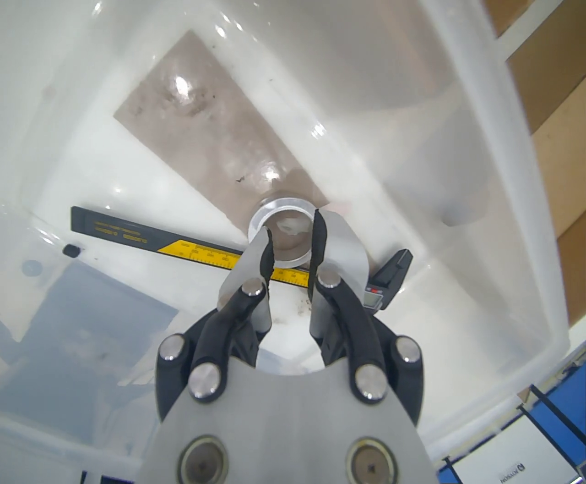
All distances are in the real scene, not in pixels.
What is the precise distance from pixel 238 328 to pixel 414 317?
0.214m

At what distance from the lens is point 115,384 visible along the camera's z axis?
0.361ft

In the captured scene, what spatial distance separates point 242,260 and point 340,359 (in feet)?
0.192

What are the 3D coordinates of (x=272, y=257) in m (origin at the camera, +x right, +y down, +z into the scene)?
(-0.010, 0.013, 0.114)

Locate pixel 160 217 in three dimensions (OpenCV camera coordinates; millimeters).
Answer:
(-83, -10, 136)

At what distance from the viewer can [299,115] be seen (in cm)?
12.3

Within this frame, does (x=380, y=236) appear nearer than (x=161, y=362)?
No

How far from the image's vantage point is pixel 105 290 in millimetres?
142

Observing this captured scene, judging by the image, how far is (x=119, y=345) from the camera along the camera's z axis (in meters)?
0.126

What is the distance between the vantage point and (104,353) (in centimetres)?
11.7

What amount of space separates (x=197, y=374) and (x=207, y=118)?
0.117 m

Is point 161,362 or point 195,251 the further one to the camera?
point 195,251

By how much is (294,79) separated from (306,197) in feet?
0.218

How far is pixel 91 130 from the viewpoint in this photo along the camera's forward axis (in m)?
0.109

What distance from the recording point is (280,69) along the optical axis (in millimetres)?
111

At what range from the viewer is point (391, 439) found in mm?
47

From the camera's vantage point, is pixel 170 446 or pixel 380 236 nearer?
pixel 170 446

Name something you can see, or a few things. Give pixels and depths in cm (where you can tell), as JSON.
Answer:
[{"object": "black-and-yellow caliper", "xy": [197, 249], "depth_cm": 14.1}, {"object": "metal ring", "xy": [282, 201]}]
